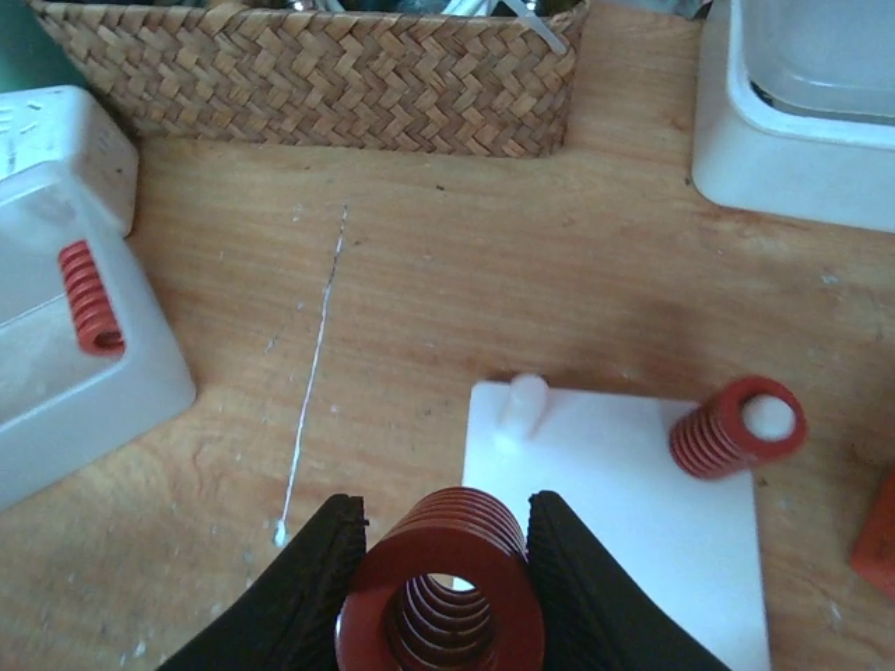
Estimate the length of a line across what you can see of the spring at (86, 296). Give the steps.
Physical size ≈ 5.5 cm
Edge pixels: (69, 245), (105, 354)
Size in the image = √((105 − 69)² + (354 − 245)²) = 115 px
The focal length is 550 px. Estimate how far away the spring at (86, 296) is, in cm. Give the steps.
Distance from the camera = focal length × physical size / size in the image = 550 × 5.5 / 115 = 26.3 cm
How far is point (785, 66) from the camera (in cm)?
21.5
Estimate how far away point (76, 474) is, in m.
0.25
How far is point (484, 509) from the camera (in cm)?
9.8
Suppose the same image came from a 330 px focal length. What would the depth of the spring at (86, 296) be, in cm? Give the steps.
Distance from the camera = focal length × physical size / size in the image = 330 × 5.5 / 115 = 15.8 cm
